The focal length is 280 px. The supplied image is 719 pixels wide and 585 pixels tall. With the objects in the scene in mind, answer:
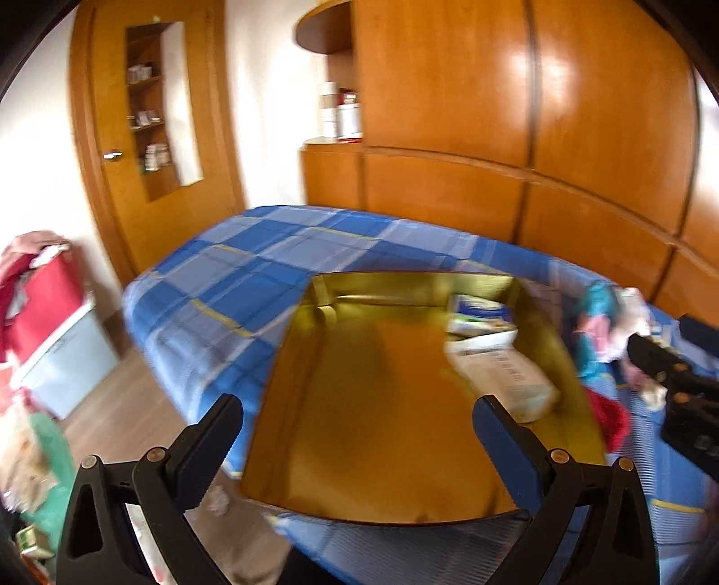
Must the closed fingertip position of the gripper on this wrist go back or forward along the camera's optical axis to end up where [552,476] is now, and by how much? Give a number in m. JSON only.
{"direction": "back", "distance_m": 0.077}

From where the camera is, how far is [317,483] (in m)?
0.194

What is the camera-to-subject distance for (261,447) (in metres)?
0.182

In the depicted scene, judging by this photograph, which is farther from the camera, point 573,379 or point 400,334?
point 400,334

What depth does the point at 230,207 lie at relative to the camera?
1625mm

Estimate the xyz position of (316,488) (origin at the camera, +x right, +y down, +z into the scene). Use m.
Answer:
(-0.033, 0.141, 0.191)

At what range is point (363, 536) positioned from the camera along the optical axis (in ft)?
0.522

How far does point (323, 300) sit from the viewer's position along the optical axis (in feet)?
1.190

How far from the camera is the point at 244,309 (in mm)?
377

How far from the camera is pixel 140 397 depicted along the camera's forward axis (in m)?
0.850

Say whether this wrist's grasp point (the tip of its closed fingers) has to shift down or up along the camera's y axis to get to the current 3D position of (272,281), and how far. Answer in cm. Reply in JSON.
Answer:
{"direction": "up", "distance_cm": 8.7}

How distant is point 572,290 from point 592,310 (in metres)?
0.151

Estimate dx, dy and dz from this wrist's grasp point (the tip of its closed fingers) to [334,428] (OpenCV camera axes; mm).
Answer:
(-21, 69, 105)

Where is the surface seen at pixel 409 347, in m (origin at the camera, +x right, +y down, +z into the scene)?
(0.059, 0.037, 0.306)

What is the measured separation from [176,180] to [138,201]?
107.6 centimetres

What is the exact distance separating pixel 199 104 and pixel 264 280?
1.585 meters

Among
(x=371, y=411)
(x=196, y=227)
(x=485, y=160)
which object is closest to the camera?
(x=371, y=411)

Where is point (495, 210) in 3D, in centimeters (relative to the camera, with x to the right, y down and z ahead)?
(29.1, -21.8, 50.1)

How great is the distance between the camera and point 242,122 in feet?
4.304

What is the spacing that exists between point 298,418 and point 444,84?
0.619 m

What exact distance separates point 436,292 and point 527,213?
32.6 centimetres

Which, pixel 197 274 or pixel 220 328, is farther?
pixel 197 274

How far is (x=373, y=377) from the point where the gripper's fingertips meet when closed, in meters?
0.151

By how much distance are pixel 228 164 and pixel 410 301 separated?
1724 mm

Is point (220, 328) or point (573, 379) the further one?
point (220, 328)

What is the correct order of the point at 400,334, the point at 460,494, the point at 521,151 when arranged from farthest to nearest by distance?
the point at 521,151, the point at 400,334, the point at 460,494

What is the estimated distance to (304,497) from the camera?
0.184 metres
